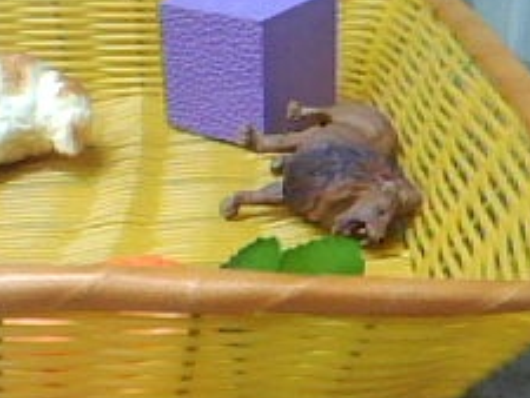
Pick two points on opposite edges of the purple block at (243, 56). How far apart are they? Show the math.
Real size ≈ 7.8 cm
Edges: (166, 56), (335, 56)
Size in pixels = 335 - 166 = 169 px
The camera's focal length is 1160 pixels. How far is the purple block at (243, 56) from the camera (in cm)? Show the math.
Distance = focal length * real size / size in pixels = 1160 * 7.8 / 169 = 53.5 cm
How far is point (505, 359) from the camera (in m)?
0.284
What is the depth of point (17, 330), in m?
0.262
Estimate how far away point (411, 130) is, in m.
0.483
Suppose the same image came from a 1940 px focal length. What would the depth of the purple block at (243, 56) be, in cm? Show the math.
Distance = focal length * real size / size in pixels = 1940 * 7.8 / 169 = 89.5 cm
